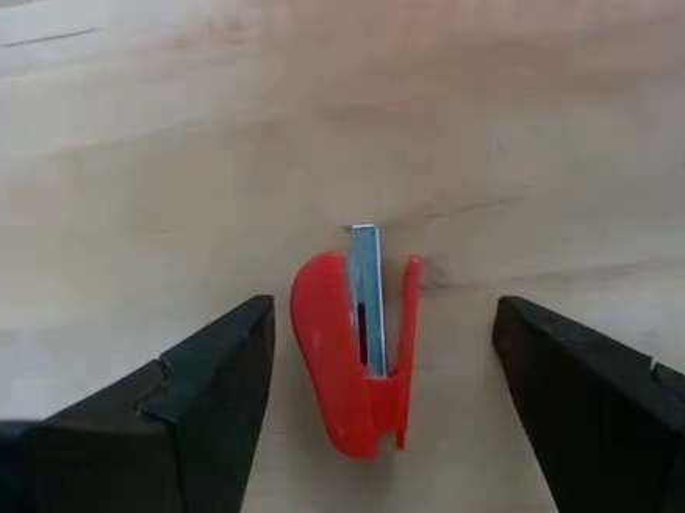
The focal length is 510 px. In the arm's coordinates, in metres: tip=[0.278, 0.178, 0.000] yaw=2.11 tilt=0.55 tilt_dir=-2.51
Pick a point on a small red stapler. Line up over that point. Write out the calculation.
Small red stapler: at (360, 349)
Going straight down, the gripper lands at: (386, 325)
Gap right in the picture ≈ -0.006 m
Gap up in the picture ≈ -0.004 m
Picture right, in the arm's axes = (cos(yaw), sin(yaw)) = (cos(2.11), sin(2.11)) = (-0.513, 0.858)
Picture up, in the arm's axes = (-sin(yaw), cos(yaw)) = (-0.858, -0.513)
Move = gap right × picture right + gap up × picture up = -0.006 × (-0.513, 0.858) + (-0.004) × (-0.858, -0.513) = (0.007, -0.003) m
Target = tip + move = (0.278, 0.178) + (0.007, -0.003) = (0.285, 0.175) m
Distance to move = √(0.007² + (-0.003)²) = 0.008 m
Lined up already (within 0.02 m)? 0.008 < 0.02, so yes
